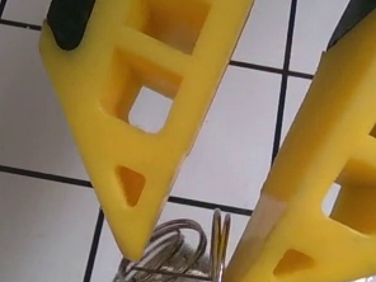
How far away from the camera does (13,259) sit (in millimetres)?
296

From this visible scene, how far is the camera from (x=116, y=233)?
0.080 metres

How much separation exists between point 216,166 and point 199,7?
25.0cm

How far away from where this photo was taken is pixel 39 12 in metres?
0.348

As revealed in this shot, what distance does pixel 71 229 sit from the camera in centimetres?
30.3

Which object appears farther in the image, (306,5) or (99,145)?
(306,5)

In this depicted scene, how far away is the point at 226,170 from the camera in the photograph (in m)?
0.318

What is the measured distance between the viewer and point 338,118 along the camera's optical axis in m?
0.071

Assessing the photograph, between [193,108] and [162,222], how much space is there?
24.0cm

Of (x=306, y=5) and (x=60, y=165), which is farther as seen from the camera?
(x=306, y=5)

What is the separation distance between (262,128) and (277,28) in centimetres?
7.7

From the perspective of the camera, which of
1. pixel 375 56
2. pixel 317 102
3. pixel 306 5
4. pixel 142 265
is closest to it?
pixel 375 56

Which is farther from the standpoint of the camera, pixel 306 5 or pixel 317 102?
pixel 306 5

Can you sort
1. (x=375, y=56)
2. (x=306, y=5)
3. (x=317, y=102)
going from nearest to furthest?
(x=375, y=56) → (x=317, y=102) → (x=306, y=5)

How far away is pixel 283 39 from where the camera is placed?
349mm

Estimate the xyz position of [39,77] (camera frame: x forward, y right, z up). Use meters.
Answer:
(0.332, -0.097, 0.041)

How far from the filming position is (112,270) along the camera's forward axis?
296mm

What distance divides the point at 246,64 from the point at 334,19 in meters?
0.075

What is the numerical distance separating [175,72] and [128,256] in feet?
0.101

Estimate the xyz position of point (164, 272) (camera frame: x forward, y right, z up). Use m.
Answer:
(0.298, -0.014, -0.078)

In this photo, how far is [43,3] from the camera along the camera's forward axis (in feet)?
1.149

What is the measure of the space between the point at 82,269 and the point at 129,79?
231 millimetres

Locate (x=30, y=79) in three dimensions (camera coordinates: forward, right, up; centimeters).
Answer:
(33.2, -10.3, 4.0)
